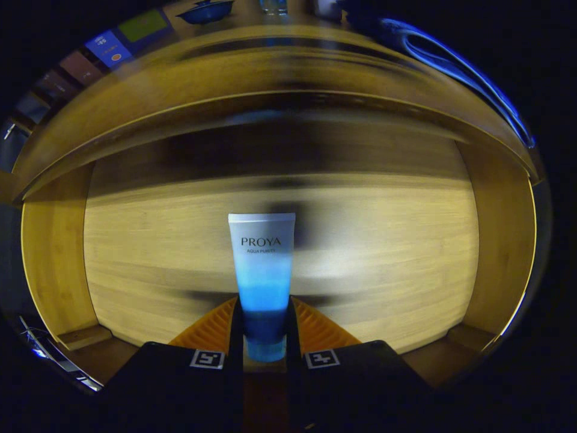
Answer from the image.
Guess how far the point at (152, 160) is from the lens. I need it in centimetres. I'd say 15.8 cm.
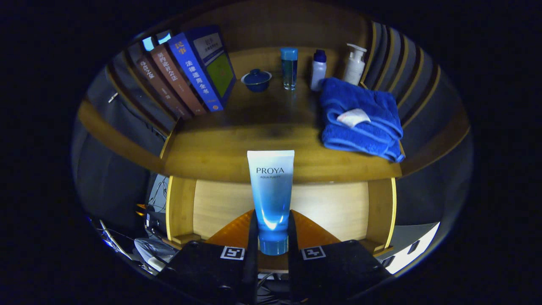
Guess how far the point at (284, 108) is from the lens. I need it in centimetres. I'd say 30.7 cm.
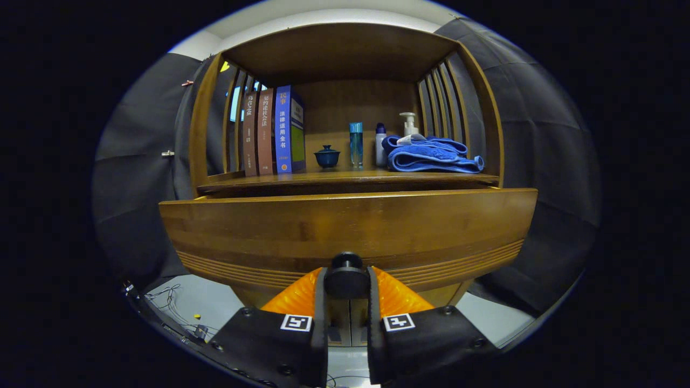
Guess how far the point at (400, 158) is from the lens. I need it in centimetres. I'd say 29.9 cm.
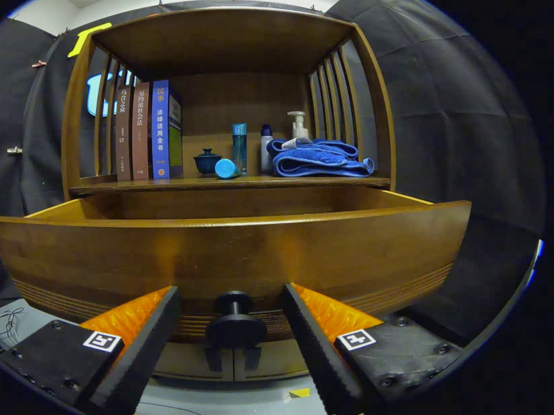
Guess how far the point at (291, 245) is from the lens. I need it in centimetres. I'd say 14.7 cm.
